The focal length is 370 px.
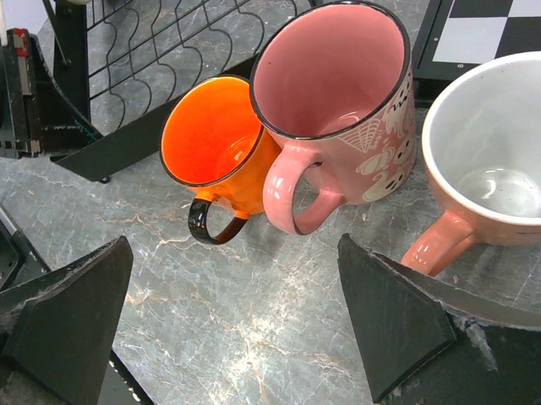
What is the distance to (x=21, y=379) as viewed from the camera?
0.227ft

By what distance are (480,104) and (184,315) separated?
264mm

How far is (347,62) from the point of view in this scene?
0.782 ft

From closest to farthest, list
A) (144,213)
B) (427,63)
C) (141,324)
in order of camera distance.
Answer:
(427,63), (141,324), (144,213)

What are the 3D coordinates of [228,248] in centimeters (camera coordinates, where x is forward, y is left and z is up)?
(31.9, 3.7, -4.0)

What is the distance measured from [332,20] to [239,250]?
188 millimetres

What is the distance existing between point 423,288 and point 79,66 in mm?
428

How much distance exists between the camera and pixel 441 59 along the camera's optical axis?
262 millimetres

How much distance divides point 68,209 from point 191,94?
0.811 feet

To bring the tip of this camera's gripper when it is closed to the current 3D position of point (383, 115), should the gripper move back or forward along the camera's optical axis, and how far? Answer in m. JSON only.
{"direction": "forward", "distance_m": 0.035}

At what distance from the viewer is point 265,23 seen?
388 millimetres

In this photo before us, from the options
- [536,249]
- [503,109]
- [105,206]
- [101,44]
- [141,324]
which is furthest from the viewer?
[101,44]

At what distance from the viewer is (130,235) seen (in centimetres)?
36.6

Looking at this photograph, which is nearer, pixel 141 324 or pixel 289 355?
pixel 289 355

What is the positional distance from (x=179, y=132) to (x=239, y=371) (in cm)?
19.2

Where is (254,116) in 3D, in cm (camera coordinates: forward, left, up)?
(29.1, 1.4, 6.9)

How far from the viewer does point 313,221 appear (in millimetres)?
234

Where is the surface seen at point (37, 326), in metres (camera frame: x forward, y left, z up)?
(0.075, 0.051, -0.027)

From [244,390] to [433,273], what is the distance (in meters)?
0.167

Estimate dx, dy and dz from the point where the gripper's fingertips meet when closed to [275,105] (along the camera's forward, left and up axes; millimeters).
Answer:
(77, -18, 77)

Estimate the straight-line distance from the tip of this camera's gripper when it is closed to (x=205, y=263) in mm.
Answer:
183

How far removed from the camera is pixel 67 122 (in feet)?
1.046

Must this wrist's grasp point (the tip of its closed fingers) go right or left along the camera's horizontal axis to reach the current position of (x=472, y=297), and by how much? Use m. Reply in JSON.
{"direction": "right", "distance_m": 0.062}

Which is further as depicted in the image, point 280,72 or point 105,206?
point 105,206

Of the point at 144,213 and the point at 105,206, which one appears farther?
the point at 105,206

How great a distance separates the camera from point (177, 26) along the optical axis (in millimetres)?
442

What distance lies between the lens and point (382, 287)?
10.6cm
